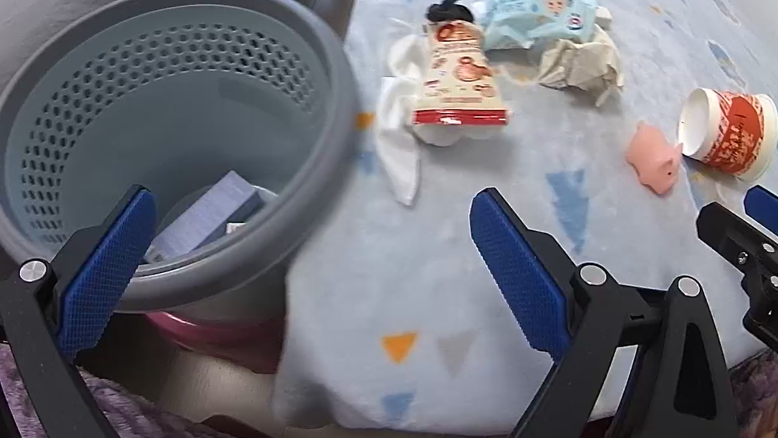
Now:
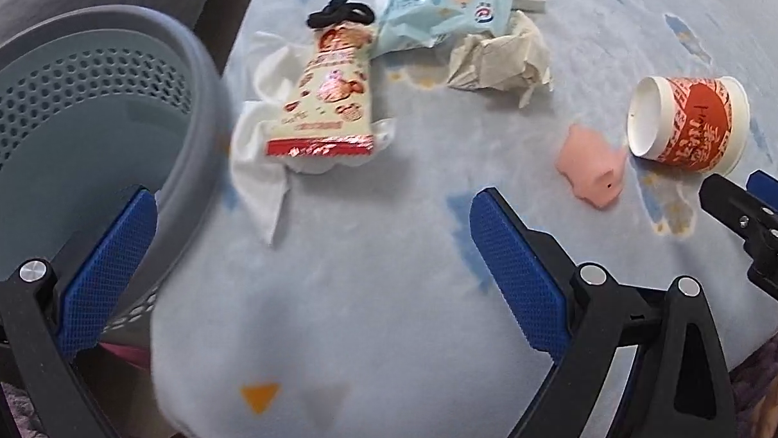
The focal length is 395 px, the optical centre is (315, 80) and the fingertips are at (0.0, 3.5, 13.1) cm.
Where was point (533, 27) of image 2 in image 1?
[607, 38]
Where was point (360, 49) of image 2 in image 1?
[479, 42]
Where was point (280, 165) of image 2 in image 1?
[413, 136]
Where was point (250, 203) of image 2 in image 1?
[391, 167]
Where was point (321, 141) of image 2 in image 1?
[467, 112]
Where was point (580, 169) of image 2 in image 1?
[646, 159]
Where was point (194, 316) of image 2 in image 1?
[337, 270]
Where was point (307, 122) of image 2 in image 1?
[451, 97]
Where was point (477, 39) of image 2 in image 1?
[568, 44]
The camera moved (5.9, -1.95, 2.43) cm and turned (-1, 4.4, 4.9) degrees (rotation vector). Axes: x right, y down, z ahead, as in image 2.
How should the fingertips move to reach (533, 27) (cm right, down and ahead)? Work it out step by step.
In image 1: (607, 38)
Lens distortion: too large to triangulate
Estimated depth ≈ 24.0 cm
Right of the camera ≈ 14.9 cm
Down from the camera ≈ -3.6 cm
Offset = (right, down, depth) - fingertips = (14.9, -3.6, 24.0) - (0.0, 3.5, 13.1) = (14.9, -7.1, 10.9) cm
Between the fingers? no
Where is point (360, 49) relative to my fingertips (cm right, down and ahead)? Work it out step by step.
In image 1: (479, 42)
Lens distortion: too large to triangulate
Estimated depth ≈ 22.2 cm
Right of the camera = (x - centre x) × depth / focal length = (360 - 315) × 22.2 / 395 = 2.5 cm
Down from the camera = (y - centre y) × depth / focal length = (49 - 80) × 22.2 / 395 = -1.7 cm
Offset = (right, down, depth) - fingertips = (2.5, -1.7, 22.2) - (0.0, 3.5, 13.1) = (2.5, -5.2, 9.1) cm
Between the fingers? no
